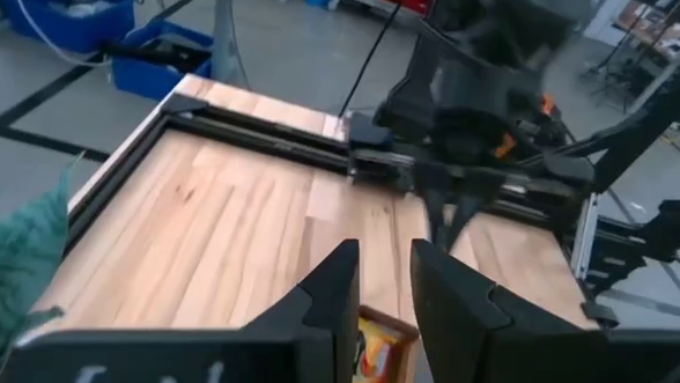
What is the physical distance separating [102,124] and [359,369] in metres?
1.939

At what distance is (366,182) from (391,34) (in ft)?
12.662

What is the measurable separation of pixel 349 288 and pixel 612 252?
2.774 feet

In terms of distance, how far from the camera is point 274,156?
0.639 meters

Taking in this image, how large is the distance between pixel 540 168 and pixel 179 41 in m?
2.409

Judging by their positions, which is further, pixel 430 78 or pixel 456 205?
pixel 430 78

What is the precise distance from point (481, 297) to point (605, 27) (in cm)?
610.1

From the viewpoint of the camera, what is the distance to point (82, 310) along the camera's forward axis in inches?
14.82

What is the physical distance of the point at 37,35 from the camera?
2114 mm

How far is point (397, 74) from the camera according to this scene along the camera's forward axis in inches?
130.48

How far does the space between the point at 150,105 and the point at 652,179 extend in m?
3.956

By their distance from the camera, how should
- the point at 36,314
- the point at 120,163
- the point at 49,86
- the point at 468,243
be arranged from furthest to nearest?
the point at 49,86, the point at 468,243, the point at 120,163, the point at 36,314

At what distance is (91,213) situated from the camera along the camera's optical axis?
17.78 inches

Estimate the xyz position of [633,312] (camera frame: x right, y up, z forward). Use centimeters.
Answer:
(151.2, -62.6, 185.8)

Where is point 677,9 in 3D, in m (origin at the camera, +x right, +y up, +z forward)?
(3.649, 1.966, 3.907)

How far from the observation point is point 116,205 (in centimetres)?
47.8

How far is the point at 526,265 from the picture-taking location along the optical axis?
614 millimetres

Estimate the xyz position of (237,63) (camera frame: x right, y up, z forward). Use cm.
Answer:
(-59.0, 74.1, 217.8)

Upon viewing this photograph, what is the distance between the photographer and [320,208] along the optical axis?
0.577 meters

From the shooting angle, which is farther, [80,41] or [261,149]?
[80,41]

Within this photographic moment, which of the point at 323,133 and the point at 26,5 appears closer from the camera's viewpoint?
the point at 323,133

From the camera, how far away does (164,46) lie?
210.2cm

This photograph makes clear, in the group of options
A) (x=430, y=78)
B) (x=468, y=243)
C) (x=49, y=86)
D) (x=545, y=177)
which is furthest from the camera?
(x=49, y=86)
